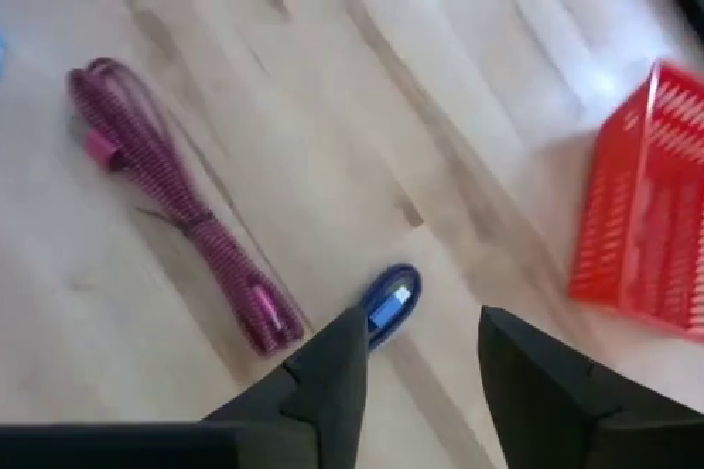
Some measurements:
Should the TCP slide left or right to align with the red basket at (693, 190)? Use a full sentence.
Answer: In this image, the red basket at (693, 190) sits on the gripper's right.
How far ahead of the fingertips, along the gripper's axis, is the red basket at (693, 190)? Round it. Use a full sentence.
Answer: Counting only the direction the gripper points, the red basket at (693, 190) is ahead of the jaw tips by 0.22 meters.
